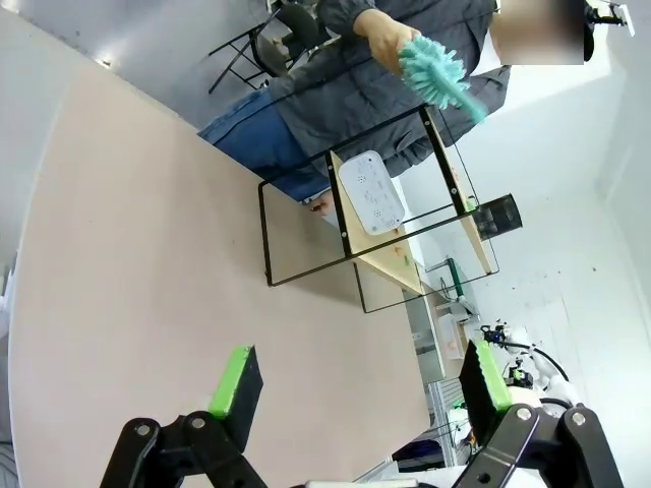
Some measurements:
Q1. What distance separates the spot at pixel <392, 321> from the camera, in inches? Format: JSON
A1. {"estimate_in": 43.8}

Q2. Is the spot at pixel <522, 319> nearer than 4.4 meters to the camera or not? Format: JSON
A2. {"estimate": true}

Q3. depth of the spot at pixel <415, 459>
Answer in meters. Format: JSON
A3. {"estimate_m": 2.312}

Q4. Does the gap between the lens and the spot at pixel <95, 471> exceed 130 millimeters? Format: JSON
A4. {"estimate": true}

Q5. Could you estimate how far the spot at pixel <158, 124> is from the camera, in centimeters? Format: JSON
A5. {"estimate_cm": 49.0}

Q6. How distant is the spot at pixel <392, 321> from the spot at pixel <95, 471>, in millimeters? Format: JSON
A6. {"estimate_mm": 959}

